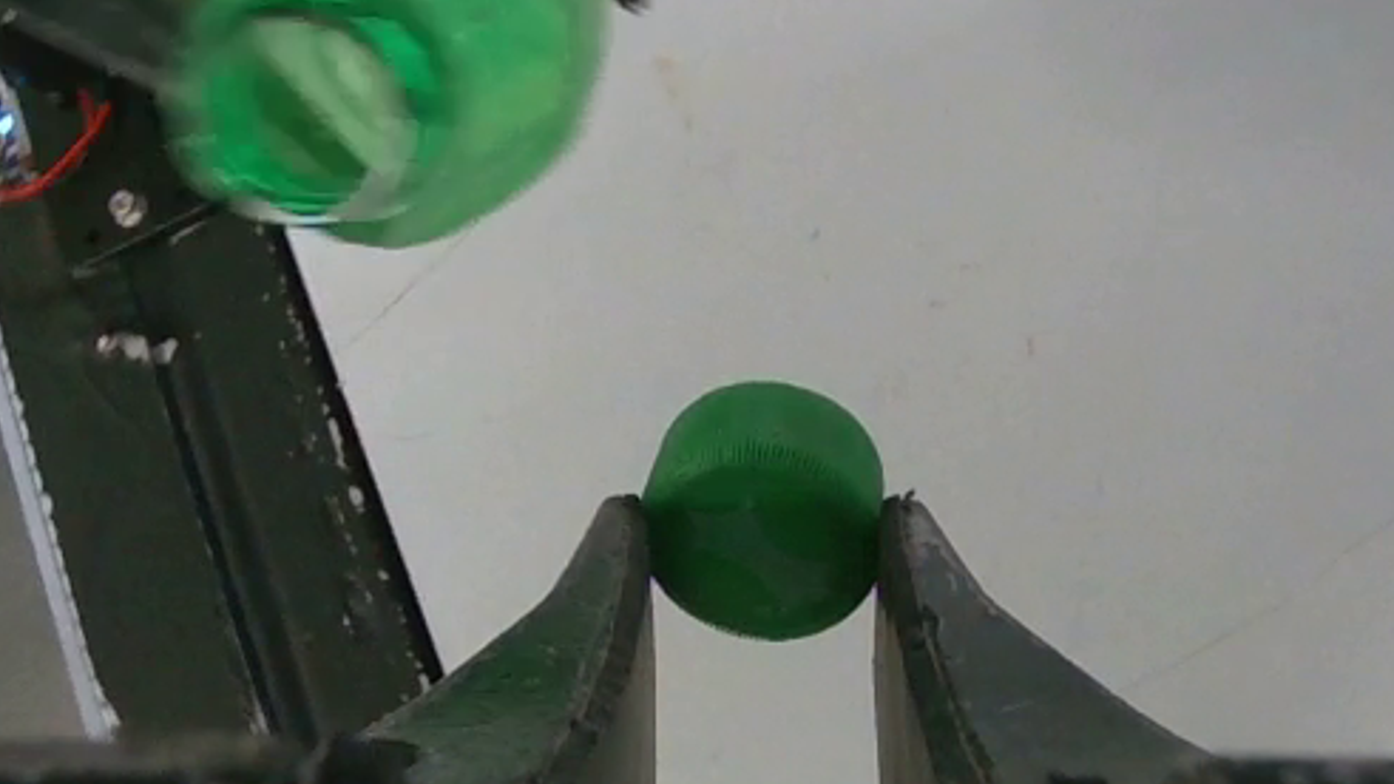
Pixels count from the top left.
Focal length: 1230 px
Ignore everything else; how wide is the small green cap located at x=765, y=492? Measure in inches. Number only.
1
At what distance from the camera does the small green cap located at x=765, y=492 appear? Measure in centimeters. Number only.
13
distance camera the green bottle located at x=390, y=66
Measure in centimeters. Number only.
15
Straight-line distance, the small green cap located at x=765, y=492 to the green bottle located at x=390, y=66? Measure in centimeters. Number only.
7
